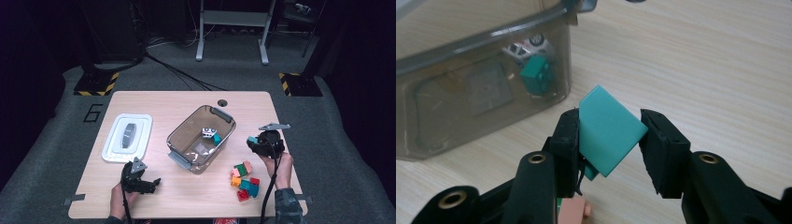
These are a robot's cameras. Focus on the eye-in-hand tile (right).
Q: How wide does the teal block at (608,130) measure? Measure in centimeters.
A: About 2.9 cm across.
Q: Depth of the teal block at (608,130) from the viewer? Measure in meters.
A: About 0.090 m.
